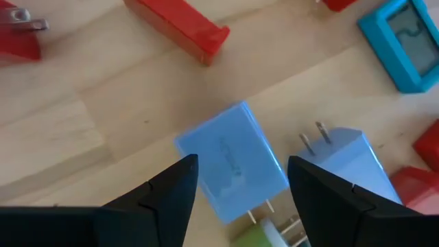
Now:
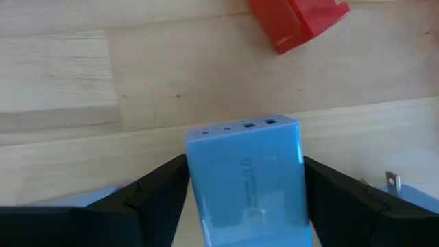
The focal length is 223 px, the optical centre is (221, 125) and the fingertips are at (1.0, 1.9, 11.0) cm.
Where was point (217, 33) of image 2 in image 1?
[160, 67]
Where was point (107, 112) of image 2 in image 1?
[99, 151]
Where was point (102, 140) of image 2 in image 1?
[103, 173]
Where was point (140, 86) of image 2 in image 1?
[118, 124]
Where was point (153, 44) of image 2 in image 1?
[116, 91]
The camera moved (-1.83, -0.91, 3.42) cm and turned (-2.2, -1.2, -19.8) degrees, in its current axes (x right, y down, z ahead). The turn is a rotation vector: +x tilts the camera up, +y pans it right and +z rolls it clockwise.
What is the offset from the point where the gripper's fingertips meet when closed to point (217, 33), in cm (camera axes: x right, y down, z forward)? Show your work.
Match in image 1: (160, 67)
Lens distortion: small
With the camera's turn undone = (160, 67) rotated by (2.2, 1.2, 19.8) degrees = (189, 42)
Parallax in x = 189 - 217 = -28 px
Pixels from centre = 189 - 221 = -32 px
Depth = (focal length · move right - pixels from centre · move ahead) / parallax = (223 · (-1.83) - (-32) · 3.42) / (-28) = (-408.09 - (-109.44)) / (-28) = -298.65 / (-28) = 10.7 cm
Right of the camera = (x - centre x) · depth / focal length = (217 - 221) · 10.7 / 223 = -0.2 cm
Down from the camera = (y - centre y) · depth / focal length = (33 - 125) · 10.7 / 223 = -4.4 cm
From the fingertips = (right, down, depth) - fingertips = (-0.2, -4.4, 10.7) - (1.0, 1.9, 11.0) = (-1.2, -6.3, -0.3) cm
If I closed now, would that point be between the fingertips? no
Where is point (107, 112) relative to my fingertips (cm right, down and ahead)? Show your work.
Match in image 1: (99, 151)
Lens distortion: small
With the camera's turn undone = (99, 151) rotated by (2.2, 1.2, 19.8) degrees = (105, 101)
Parallax in y = 101 - 112 = -11 px
Pixels from centre = 101 - 125 = -24 px
Depth = (focal length · move down - pixels from centre · move ahead) / parallax = (223 · (-0.91) - (-24) · 3.42) / (-11) = (-202.93 - (-82.08)) / (-11) = -120.85 / (-11) = 11.0 cm
Right of the camera = (x - centre x) · depth / focal length = (107 - 221) · 11.0 / 223 = -5.6 cm
Down from the camera = (y - centre y) · depth / focal length = (112 - 125) · 11.0 / 223 = -0.6 cm
From the fingertips = (right, down, depth) - fingertips = (-5.6, -0.6, 11.0) - (1.0, 1.9, 11.0) = (-6.6, -2.5, 0.0) cm
If I closed now, would that point be between the fingertips? no
